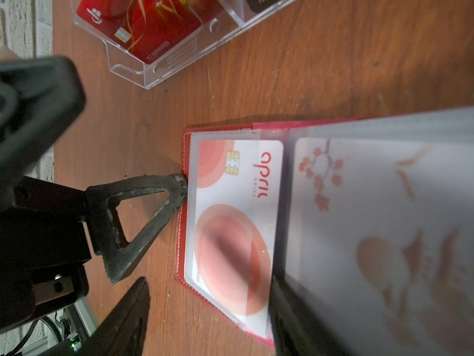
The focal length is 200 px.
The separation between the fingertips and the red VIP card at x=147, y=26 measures 0.15 metres.
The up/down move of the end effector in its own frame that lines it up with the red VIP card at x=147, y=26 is 0.11 metres up.
